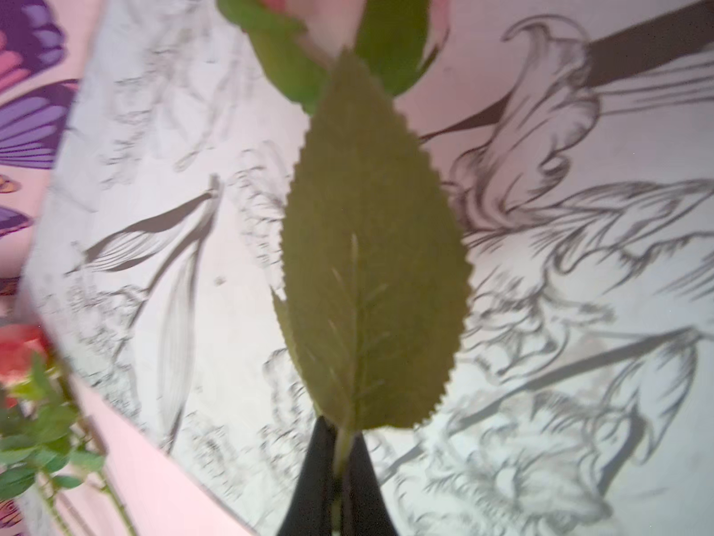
Comparing the spot at pixel x=198, y=500 and the spot at pixel x=467, y=338, the smaller distance from the camera belongs to the spot at pixel x=467, y=338.
Looking through the camera, the spot at pixel x=73, y=341 is about 0.280m away.
The spot at pixel x=198, y=500 and the spot at pixel x=467, y=338 sit about 0.258m from each other.
Between the spot at pixel x=85, y=433 and the spot at pixel x=623, y=402, the one that lies farther from the camera is the spot at pixel x=85, y=433.
In this photo, of the spot at pixel x=502, y=345 and the spot at pixel x=636, y=72, the more distant one is the spot at pixel x=502, y=345.
A string stretched from the spot at pixel x=623, y=402 to the spot at pixel x=73, y=341 would measure 0.407m.
